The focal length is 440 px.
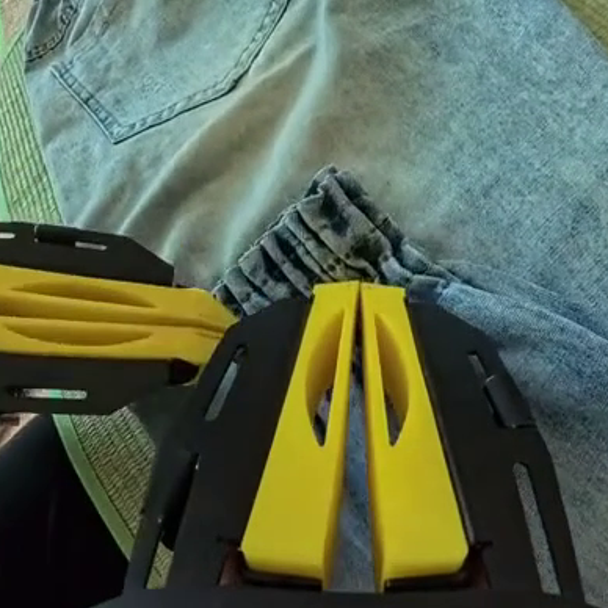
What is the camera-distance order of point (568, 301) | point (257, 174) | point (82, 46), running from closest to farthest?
1. point (568, 301)
2. point (257, 174)
3. point (82, 46)

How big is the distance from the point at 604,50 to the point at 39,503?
49.2 centimetres

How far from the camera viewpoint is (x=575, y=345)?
0.571 ft

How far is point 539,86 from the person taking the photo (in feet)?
0.692

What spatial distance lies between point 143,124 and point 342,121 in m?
0.167

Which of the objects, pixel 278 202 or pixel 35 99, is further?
pixel 35 99

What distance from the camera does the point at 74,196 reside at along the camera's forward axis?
333 millimetres

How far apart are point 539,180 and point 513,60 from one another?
0.082 meters

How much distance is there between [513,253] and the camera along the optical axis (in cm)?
20.6

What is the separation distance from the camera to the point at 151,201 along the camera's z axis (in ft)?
0.963

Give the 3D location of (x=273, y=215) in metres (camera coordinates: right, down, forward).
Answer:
(-0.019, -0.052, 0.258)

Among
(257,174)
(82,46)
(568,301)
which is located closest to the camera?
(568,301)

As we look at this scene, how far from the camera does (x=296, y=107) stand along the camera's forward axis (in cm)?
26.9

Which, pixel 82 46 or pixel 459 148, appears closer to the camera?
pixel 459 148

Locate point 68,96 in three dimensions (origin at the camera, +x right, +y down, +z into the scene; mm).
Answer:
(-232, -197, 367)

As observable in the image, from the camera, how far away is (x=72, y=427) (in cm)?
29.5

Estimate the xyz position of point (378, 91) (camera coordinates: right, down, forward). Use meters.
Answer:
(0.043, -0.130, 0.247)

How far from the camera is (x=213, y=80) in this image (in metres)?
0.303

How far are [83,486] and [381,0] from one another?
15.85 inches

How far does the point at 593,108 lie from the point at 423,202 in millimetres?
114

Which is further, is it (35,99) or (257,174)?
(35,99)

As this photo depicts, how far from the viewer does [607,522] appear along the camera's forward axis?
6.20 inches

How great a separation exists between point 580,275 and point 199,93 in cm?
28.5
